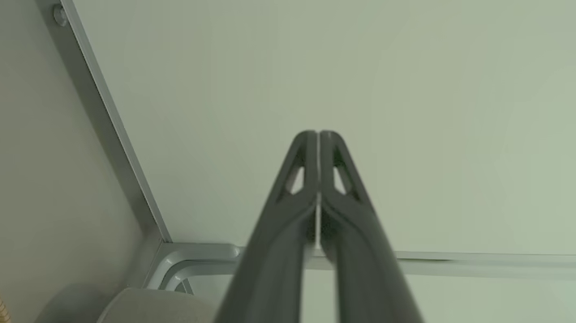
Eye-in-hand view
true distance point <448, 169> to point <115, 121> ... 0.614 metres
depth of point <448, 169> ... 0.696 metres
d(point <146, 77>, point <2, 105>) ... 0.208 metres
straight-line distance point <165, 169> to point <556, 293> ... 0.862 metres
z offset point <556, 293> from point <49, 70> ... 0.176 metres
